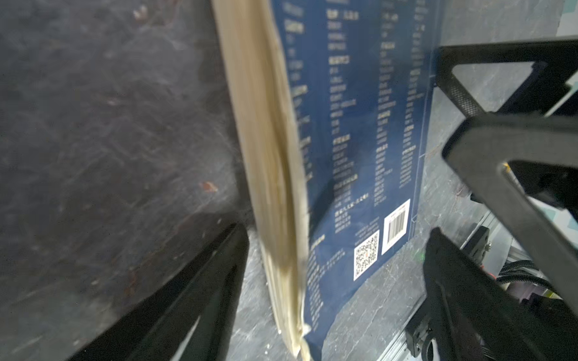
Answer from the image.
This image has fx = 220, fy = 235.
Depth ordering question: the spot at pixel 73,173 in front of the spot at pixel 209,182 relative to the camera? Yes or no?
Yes.
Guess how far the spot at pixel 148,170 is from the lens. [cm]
7.5
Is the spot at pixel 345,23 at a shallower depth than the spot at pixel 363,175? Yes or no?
Yes.
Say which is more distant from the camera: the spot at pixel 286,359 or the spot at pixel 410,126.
spot at pixel 286,359
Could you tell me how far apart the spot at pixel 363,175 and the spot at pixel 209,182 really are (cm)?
7.6
